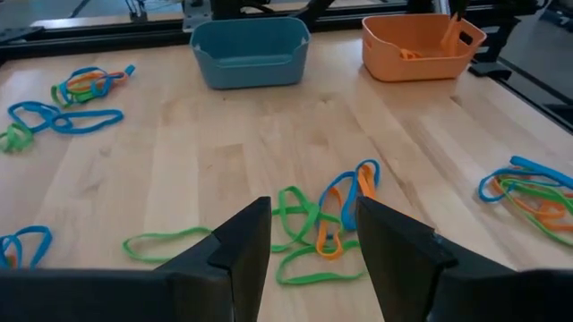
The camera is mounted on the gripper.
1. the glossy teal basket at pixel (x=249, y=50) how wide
Roughly 14.1 cm.
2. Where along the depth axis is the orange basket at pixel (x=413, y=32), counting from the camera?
Roughly 44.8 cm.
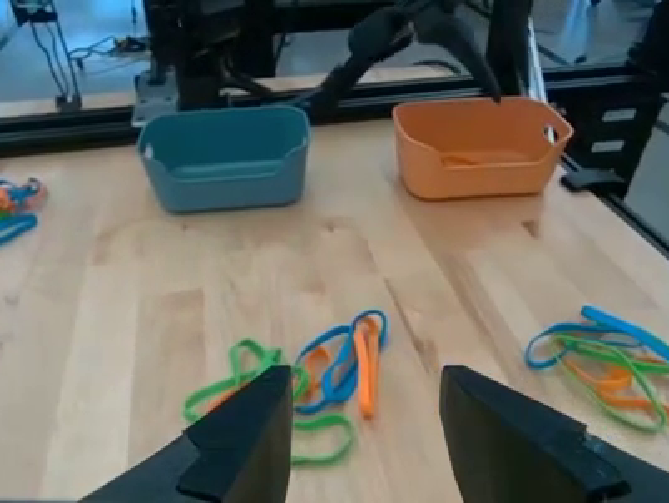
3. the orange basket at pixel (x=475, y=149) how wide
Roughly 14.9 cm.
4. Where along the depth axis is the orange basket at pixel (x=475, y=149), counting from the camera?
Roughly 56.2 cm.
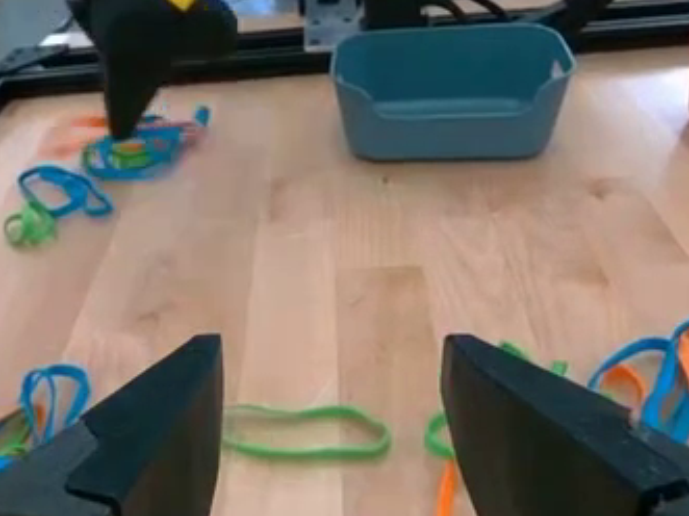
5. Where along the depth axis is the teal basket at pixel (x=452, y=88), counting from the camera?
Roughly 50.5 cm.
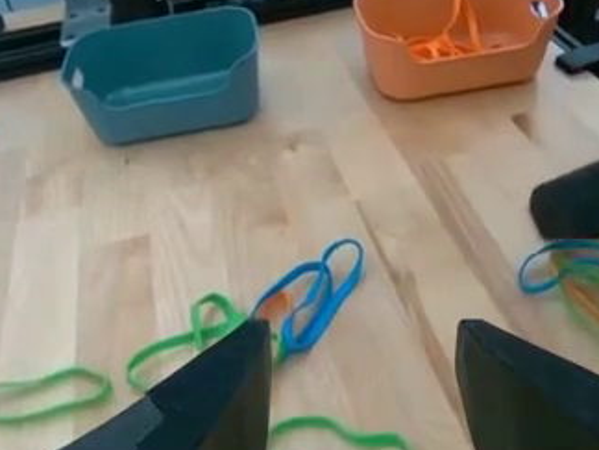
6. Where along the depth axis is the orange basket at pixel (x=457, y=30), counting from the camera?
Roughly 53.2 cm.
